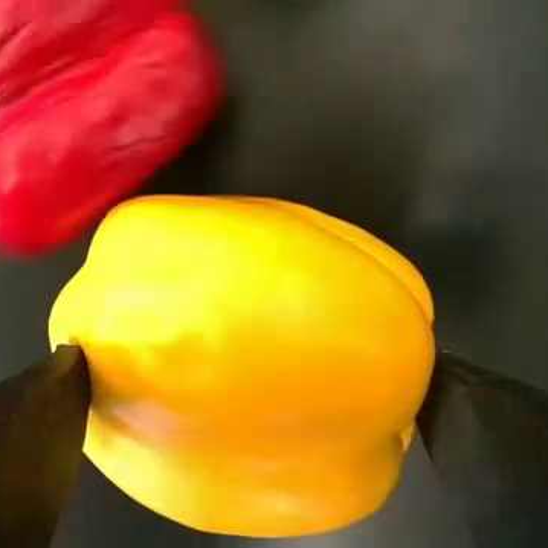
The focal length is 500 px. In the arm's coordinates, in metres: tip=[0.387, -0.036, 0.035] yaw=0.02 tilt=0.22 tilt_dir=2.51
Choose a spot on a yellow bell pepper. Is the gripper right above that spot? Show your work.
Yellow bell pepper: at (248, 365)
Where the gripper would land: (252, 365)
Offset right in the image ~ 0.001 m
Offset up in the image ~ 0.010 m
Image right, in the arm's axes = (cos(yaw), sin(yaw)) = (cos(0.02), sin(0.02)) = (1.000, 0.020)
Image up, in the arm's axes = (-sin(yaw), cos(yaw)) = (-0.020, 1.000)
Move = offset right * image right + offset up * image up = 0.001 * (1.000, 0.020) + 0.010 * (-0.020, 1.000) = (0.001, 0.010) m
Target = tip + move = (0.387, -0.036) + (0.001, 0.010) = (0.388, -0.026) m
Distance to move = sqrt(0.001**2 + 0.010**2) = 0.010 m
Lined up (within 0.02 m)? 0.010 < 0.02, so yes
